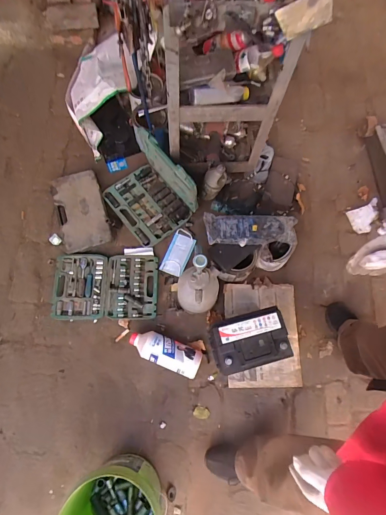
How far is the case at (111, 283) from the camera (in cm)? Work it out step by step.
Edges: (53, 286), (158, 290)
True size ≈ 39.1 cm
Size in the image = sqrt((158 - 53)^2 + (290 - 286)^2) = 105 px
Focal length ≈ 310 px
Distance = focal length * true size / size in the image = 310 * 39.1 / 105 = 115.4 cm
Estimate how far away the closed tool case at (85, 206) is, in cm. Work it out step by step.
Edges: (71, 174), (88, 248)
True size ≈ 29.8 cm
Size in the image = sqrt((88 - 71)^2 + (248 - 174)^2) = 76 px
Distance = focal length * true size / size in the image = 310 * 29.8 / 76 = 121.6 cm
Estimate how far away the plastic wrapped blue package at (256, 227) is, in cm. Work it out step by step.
Edges: (203, 220), (295, 225)
True size ≈ 31.7 cm
Size in the image = sqrt((295 - 203)^2 + (225 - 220)^2) = 92 px
Distance = focal length * true size / size in the image = 310 * 31.7 / 92 = 106.8 cm
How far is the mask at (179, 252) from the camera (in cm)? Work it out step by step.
Edges: (188, 232), (169, 275)
True size ≈ 18.8 cm
Size in the image = sqrt((188 - 169)^2 + (275 - 232)^2) = 47 px
Distance = focal length * true size / size in the image = 310 * 18.8 / 47 = 124.0 cm
